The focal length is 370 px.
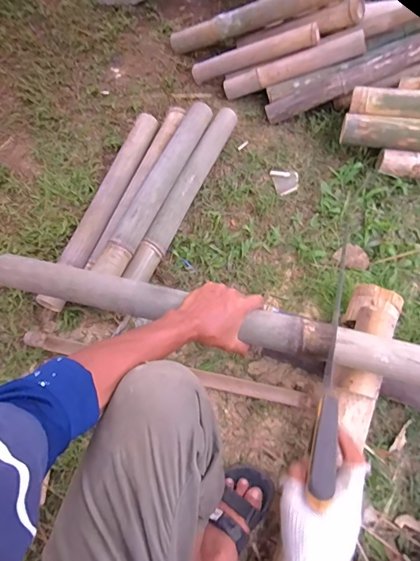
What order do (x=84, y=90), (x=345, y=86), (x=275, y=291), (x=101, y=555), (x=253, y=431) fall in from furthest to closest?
1. (x=84, y=90)
2. (x=345, y=86)
3. (x=275, y=291)
4. (x=253, y=431)
5. (x=101, y=555)

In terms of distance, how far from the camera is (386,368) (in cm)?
55.4

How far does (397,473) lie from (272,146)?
867mm

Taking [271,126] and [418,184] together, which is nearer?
[418,184]

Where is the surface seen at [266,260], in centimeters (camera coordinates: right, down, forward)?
(14.4, -5.0, 94.2)

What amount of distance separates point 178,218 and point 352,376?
564 mm

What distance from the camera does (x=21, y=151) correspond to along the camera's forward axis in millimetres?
1164

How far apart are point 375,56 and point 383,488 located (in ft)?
3.44

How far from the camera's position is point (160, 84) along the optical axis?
1.26 metres

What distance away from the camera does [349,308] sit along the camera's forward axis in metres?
0.70

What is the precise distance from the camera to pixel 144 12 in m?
1.46

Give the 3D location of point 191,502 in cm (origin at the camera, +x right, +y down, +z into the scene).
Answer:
(-2.1, 25.1, 42.2)

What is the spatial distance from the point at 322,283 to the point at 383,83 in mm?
590

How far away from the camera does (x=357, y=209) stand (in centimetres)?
93.7

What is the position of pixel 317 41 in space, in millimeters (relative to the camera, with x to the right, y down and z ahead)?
(302, -668, 1043)

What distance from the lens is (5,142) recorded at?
1.19 meters

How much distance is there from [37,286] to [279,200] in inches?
24.89

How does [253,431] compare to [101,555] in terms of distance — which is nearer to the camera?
[101,555]

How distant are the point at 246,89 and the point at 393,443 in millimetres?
1031

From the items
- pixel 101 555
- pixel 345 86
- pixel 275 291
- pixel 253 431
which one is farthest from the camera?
pixel 345 86

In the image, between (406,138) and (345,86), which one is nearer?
(406,138)

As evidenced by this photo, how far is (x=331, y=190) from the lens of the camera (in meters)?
0.99

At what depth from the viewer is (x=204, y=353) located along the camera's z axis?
0.86 m
